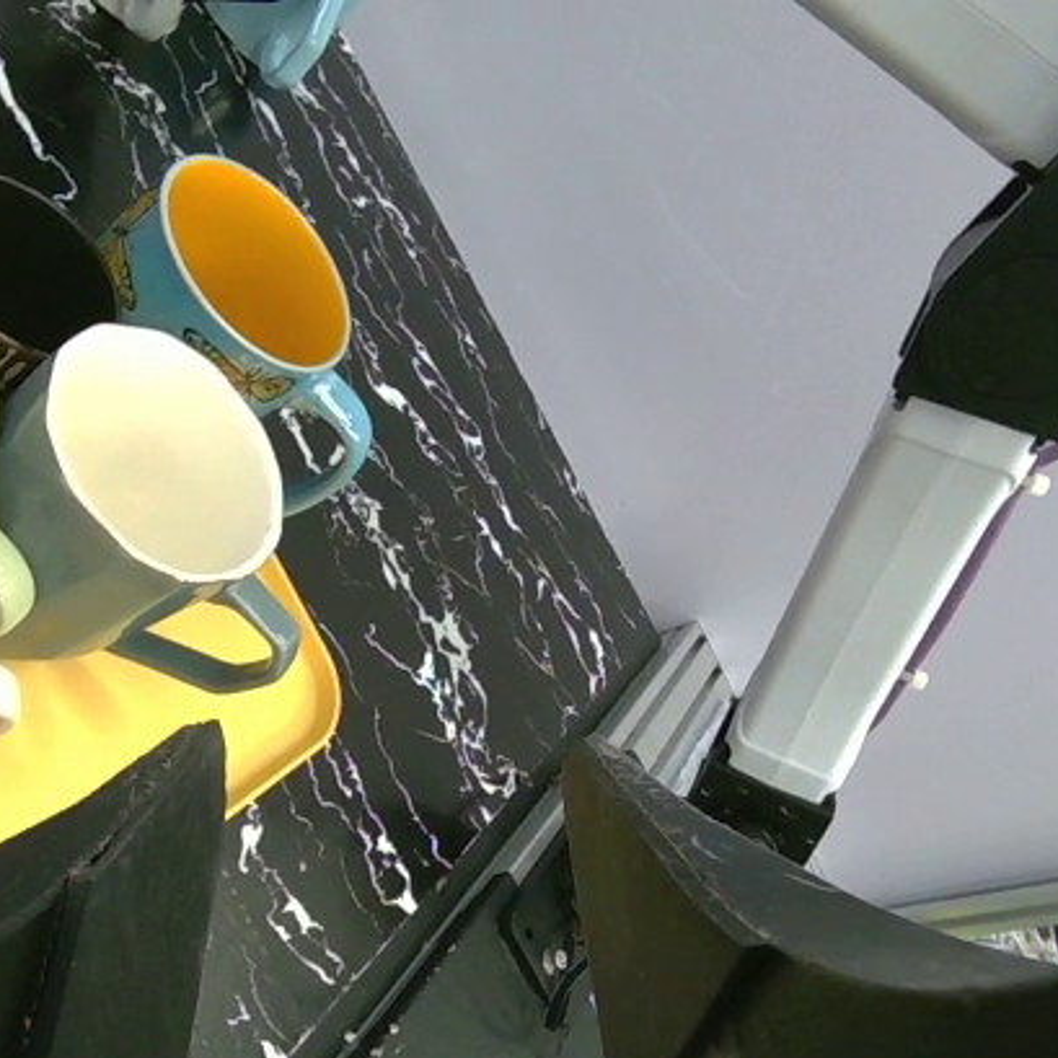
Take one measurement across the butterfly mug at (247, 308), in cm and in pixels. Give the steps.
Actual size ~ 12.0 cm
Edge pixels: (150, 193), (368, 452)
Size in the image = sqrt((368 - 150)**2 + (452 - 193)**2) = 339 px
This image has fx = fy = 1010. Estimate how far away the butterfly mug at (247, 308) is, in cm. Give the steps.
Distance = focal length * actual size / size in the image = 1010 * 12.0 / 339 = 35.8 cm
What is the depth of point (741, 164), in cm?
69.3
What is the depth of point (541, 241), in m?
0.779
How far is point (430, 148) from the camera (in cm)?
76.2
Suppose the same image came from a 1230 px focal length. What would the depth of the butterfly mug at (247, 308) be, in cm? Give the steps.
Distance = focal length * actual size / size in the image = 1230 * 12.0 / 339 = 43.5 cm
